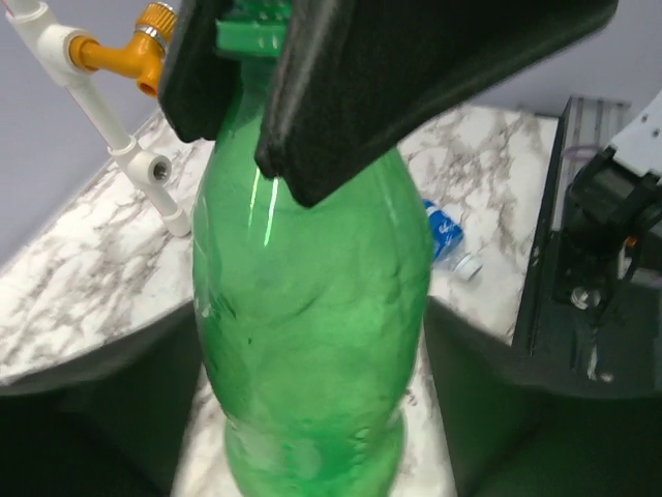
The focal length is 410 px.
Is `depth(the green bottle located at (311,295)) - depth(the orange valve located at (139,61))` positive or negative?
negative
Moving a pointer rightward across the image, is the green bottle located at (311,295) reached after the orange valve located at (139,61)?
yes
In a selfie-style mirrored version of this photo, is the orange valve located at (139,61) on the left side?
no
